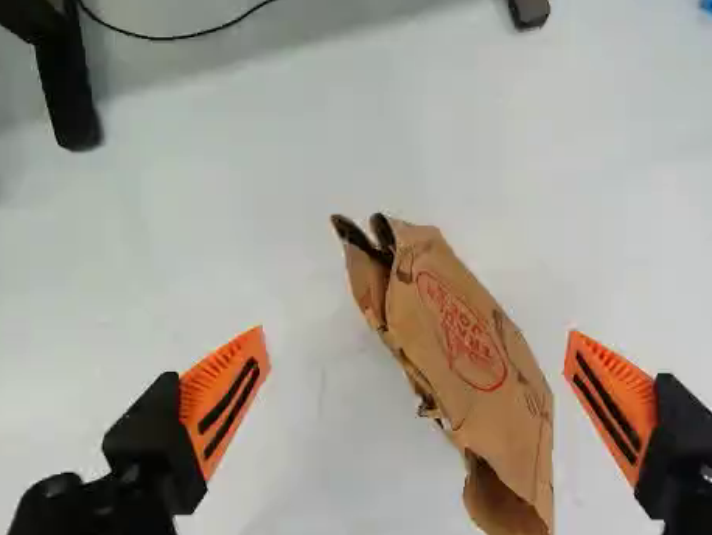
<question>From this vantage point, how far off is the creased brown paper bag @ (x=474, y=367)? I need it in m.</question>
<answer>about 0.454 m</answer>
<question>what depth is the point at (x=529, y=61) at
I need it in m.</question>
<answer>about 0.682 m</answer>
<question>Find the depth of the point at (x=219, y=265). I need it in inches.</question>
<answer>about 29.0 in</answer>
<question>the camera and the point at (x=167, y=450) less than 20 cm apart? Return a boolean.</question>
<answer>true</answer>
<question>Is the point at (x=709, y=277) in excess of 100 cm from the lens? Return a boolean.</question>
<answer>false</answer>
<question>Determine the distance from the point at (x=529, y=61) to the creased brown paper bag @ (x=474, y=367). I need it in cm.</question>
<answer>about 61.4 cm</answer>
